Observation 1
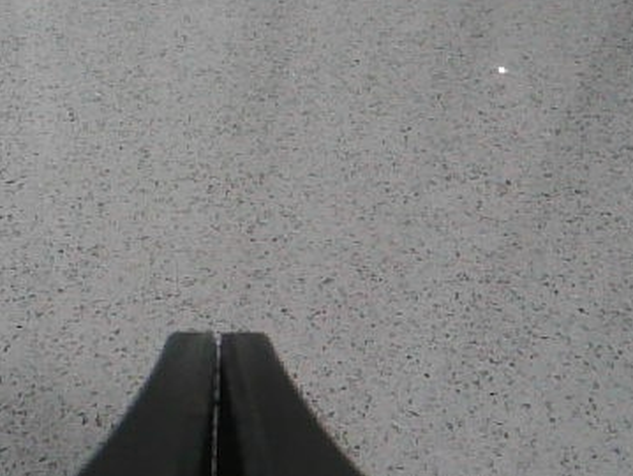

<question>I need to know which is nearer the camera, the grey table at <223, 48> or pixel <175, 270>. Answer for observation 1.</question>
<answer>Pixel <175, 270></answer>
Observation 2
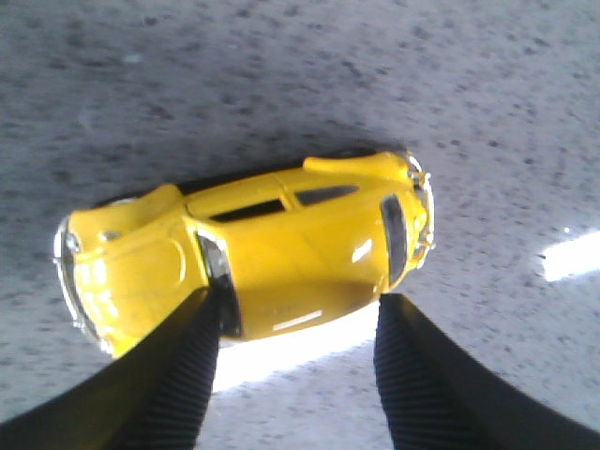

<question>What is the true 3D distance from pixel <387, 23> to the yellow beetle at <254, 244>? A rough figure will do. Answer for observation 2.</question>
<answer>About 7 cm</answer>
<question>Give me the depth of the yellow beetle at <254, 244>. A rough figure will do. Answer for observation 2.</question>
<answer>About 11 cm</answer>
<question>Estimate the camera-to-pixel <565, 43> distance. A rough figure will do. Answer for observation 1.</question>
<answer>About 59 cm</answer>
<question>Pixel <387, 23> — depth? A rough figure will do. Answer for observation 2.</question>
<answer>About 13 cm</answer>
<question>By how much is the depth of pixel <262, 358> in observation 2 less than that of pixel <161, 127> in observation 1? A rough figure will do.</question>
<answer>33 cm</answer>
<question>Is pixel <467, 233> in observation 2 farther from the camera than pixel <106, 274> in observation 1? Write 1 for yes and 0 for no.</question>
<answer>0</answer>
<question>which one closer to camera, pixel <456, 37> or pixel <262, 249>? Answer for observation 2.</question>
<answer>Pixel <262, 249></answer>
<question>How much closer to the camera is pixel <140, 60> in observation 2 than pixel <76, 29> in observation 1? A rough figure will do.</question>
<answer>42 cm</answer>
